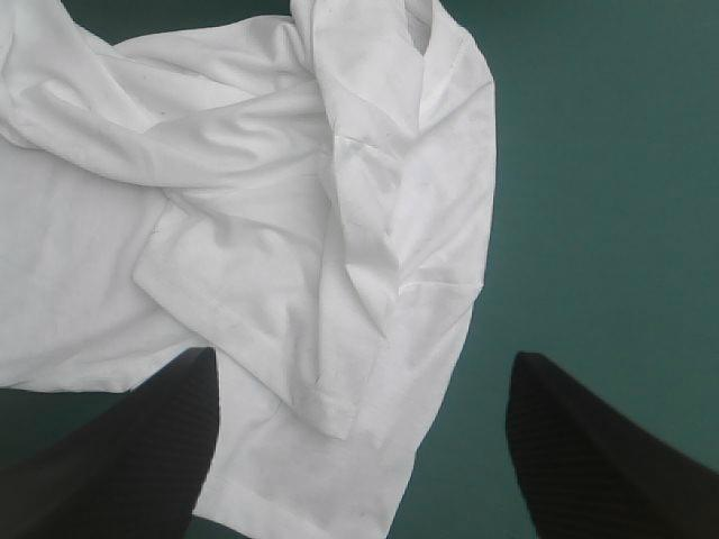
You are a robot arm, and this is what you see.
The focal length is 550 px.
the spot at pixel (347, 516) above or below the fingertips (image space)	below
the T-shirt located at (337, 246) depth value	356 mm
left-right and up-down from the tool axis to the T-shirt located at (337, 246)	left: 15 mm, down: 55 mm
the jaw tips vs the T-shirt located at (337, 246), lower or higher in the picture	lower
